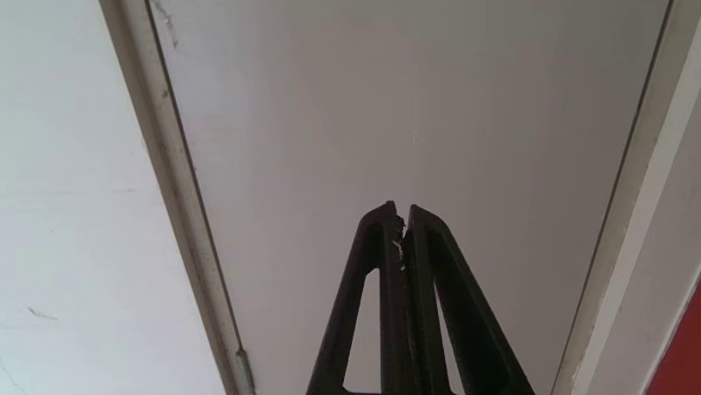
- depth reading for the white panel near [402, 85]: 59.6 cm
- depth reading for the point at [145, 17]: 55.8 cm
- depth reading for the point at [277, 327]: 81.1 cm
